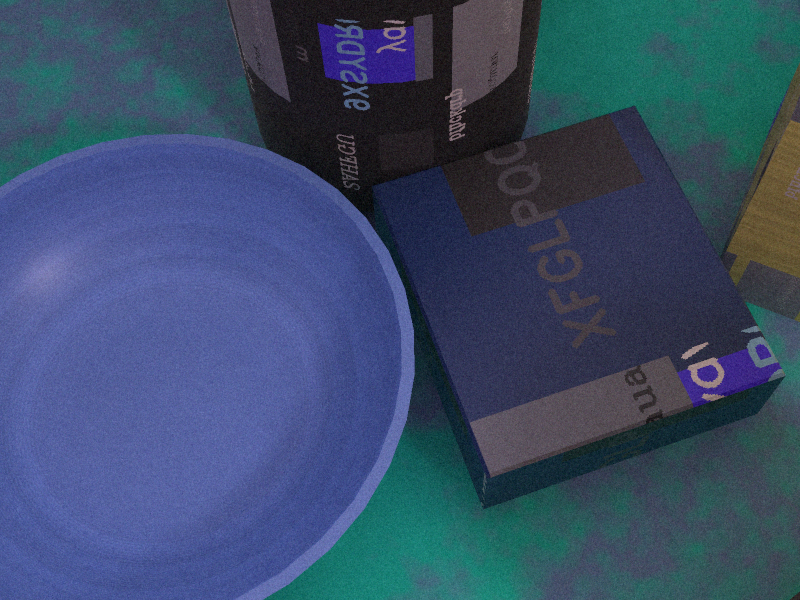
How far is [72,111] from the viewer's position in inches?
12.62

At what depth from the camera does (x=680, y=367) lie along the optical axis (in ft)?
0.809

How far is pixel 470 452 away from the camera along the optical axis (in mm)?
249

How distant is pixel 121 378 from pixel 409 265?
82 millimetres

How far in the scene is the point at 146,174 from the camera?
278 mm

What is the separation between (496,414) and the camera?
0.243 m

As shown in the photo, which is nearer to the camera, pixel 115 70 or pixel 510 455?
pixel 510 455

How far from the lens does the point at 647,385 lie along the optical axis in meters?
0.245

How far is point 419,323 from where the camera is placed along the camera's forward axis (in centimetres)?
26.6

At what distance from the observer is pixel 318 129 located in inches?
10.42

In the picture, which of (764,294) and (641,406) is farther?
(764,294)

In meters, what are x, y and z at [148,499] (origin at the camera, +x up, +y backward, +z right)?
(-0.050, -0.260, -0.062)

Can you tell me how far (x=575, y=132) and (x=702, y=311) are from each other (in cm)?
6.0

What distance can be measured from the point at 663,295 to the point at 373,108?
0.275 ft

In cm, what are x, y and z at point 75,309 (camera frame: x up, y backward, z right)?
(-0.3, -28.2, -8.7)

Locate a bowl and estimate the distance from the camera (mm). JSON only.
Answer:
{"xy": [189, 371], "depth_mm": 275}

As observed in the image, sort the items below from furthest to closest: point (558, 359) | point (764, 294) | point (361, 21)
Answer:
point (764, 294) → point (558, 359) → point (361, 21)

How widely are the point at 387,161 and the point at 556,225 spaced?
0.152 feet
